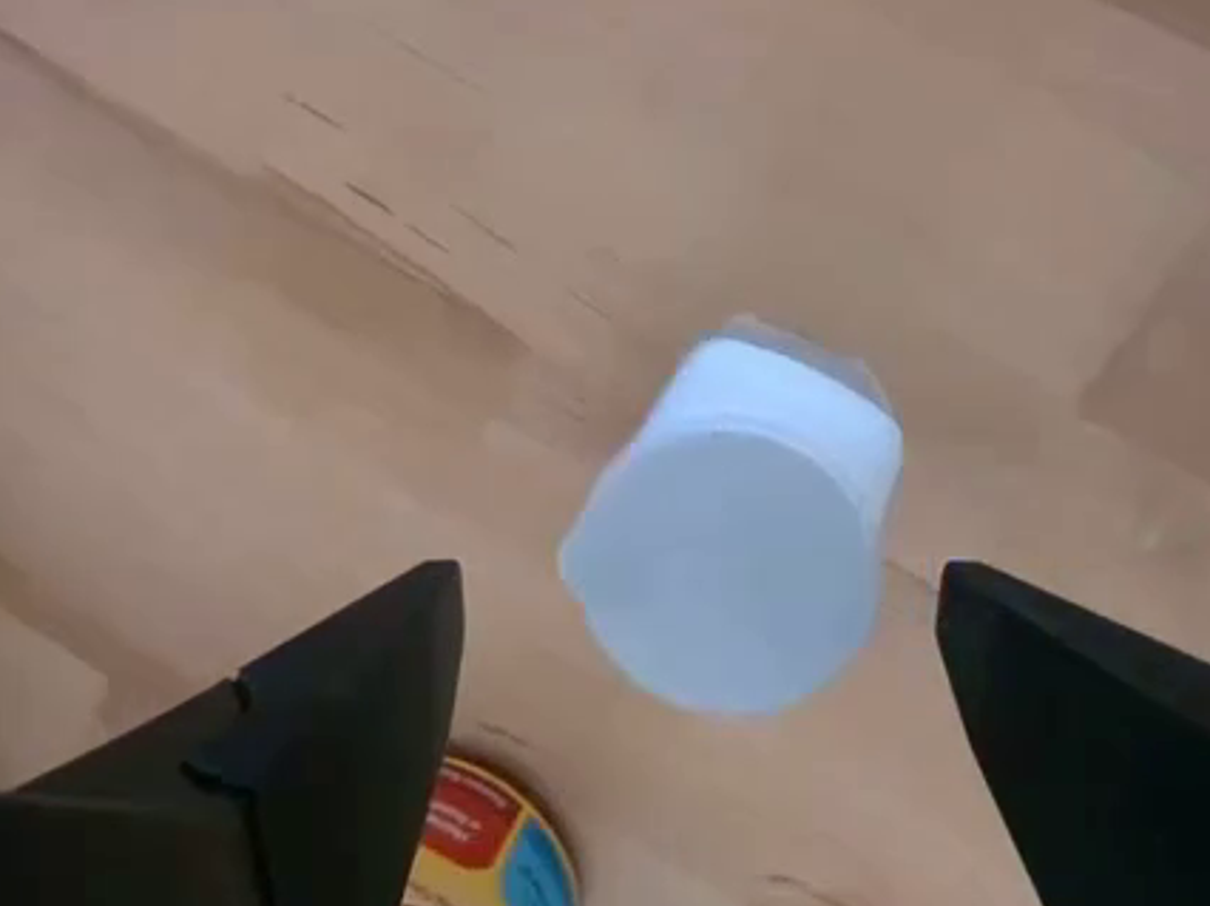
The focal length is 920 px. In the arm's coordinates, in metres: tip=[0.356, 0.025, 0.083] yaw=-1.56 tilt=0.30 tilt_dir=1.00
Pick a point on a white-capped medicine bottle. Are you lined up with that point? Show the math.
White-capped medicine bottle: pixel (734, 558)
Spot straight below the gripper: (722, 575)
Offset right in the image ≈ 0.001 m
Offset up in the image ≈ 0.003 m
Image right, in the arm's axes = (cos(yaw), sin(yaw)) = (cos(-1.56), sin(-1.56)) = (0.011, -1.000)
Image up, in the arm's axes = (-sin(yaw), cos(yaw)) = (1.000, 0.011)
Move = offset right * image right + offset up * image up = 0.001 * (0.011, -1.000) + 0.003 * (1.000, 0.011) = (0.003, -0.001) m
Target = tip + move = (0.356, 0.025) + (0.003, -0.001) = (0.359, 0.024) m
Distance to move = sqrt(0.003^2 + (-0.001)^2) = 0.003 m
Lined up (within 0.02 m)? 0.003 < 0.02, so yes
